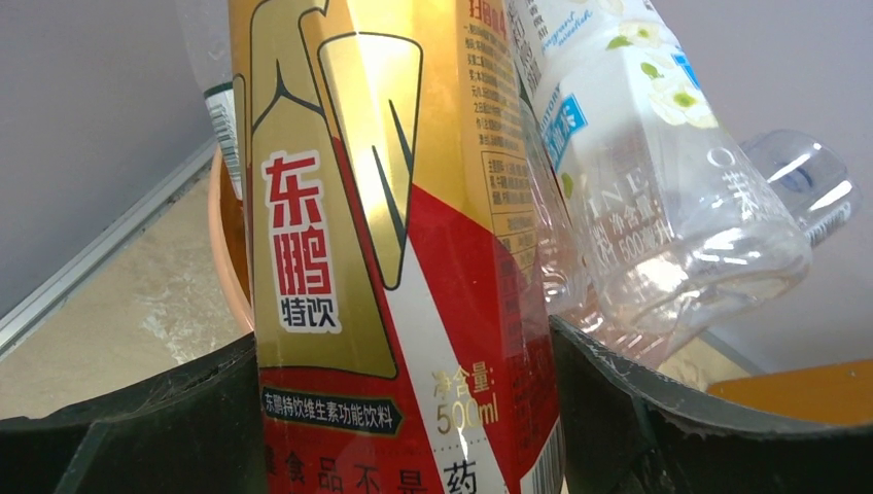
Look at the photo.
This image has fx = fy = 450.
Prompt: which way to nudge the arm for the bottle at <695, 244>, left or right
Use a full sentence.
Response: With the gripper as reference, the bottle at <695, 244> sits to the right.

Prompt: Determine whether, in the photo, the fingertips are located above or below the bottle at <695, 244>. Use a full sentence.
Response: In the photo, the fingertips are below the bottle at <695, 244>.

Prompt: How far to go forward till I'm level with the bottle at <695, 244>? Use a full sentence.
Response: The gripper's remaining advance to be level with the bottle at <695, 244> is 13 mm.

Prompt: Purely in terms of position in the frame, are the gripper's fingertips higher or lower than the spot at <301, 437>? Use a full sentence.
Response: In the frame, the gripper's fingertips appear higher than the spot at <301, 437>.

